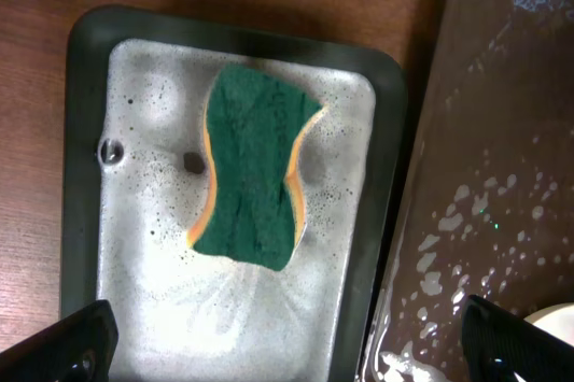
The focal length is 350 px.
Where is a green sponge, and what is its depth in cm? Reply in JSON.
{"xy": [248, 229], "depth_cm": 21.3}
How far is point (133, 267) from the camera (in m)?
0.240
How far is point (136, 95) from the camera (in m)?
0.223
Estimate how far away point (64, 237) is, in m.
0.219
